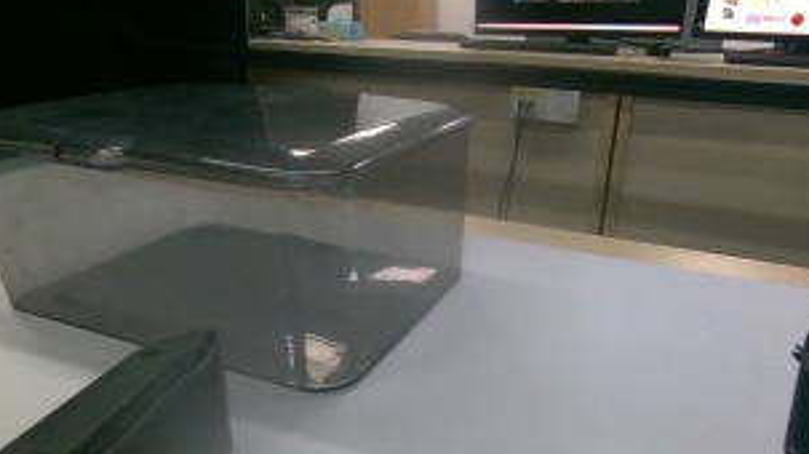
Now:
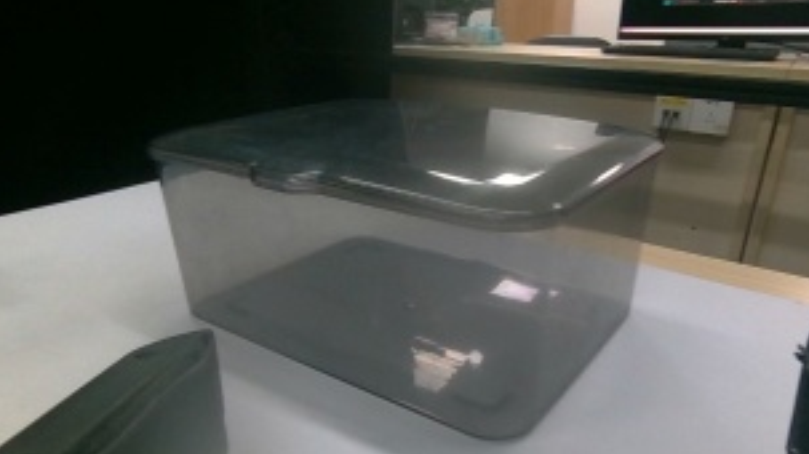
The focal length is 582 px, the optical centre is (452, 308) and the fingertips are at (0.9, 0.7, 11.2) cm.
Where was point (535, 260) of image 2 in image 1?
[348, 222]
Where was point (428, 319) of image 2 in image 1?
[265, 291]
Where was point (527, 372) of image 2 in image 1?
[349, 327]
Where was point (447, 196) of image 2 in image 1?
[250, 161]
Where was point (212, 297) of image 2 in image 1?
[37, 290]
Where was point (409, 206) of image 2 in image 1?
[215, 174]
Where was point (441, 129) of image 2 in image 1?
[264, 107]
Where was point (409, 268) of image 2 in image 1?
[252, 248]
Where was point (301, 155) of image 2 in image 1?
[108, 132]
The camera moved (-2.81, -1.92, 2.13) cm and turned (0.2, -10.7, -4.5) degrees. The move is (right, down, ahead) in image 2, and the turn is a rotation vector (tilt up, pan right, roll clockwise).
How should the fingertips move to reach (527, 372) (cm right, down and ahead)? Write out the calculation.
In image 1: (349, 327)
Lens distortion: small
Without the rotation = (349, 327) rotated by (-0.2, 10.7, 4.5) degrees = (457, 325)
Parallax in x = 457 - 527 = -70 px
Pixels from centre = 457 - 452 = 5 px
Depth = (focal length × move right - pixels from centre × move ahead) / parallax = (582 × (-2.81) - 5 × 2.13) / (-70) = (-1635.42 - 10.65) / (-70) = -1646.07 / (-70) = 23.5 cm
Right of the camera = (x - centre x) × depth / focal length = (527 - 452) × 23.5 / 582 = 3.0 cm
Down from the camera = (y - centre y) × depth / focal length = (372 - 308) × 23.5 / 582 = 2.6 cm
From the fingertips = (right, down, depth) - fingertips = (3.0, 2.6, 23.5) - (0.9, 0.7, 11.2) = (2.1, 1.9, 12.3) cm
Is that point where the fingertips would close? no
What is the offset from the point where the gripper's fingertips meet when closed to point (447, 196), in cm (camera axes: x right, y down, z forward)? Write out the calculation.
In image 1: (250, 161)
Lens distortion: small
Without the rotation = (250, 161) rotated by (-0.2, 10.7, 4.5) degrees = (377, 159)
Parallax in x = 377 - 447 = -70 px
Pixels from centre = 377 - 452 = -75 px
Depth = (focal length × move right - pixels from centre × move ahead) / parallax = (582 × (-2.81) - (-75) × 2.13) / (-70) = (-1635.42 - (-159.75)) / (-70) = -1475.67 / (-70) = 21.1 cm
Right of the camera = (x - centre x) × depth / focal length = (447 - 452) × 21.1 / 582 = -0.2 cm
Down from the camera = (y - centre y) × depth / focal length = (196 - 308) × 21.1 / 582 = -4.1 cm
From the fingertips = (right, down, depth) - fingertips = (-0.2, -4.1, 21.1) - (0.9, 0.7, 11.2) = (-1.1, -4.8, 9.9) cm
Is that point where the fingertips would close? no
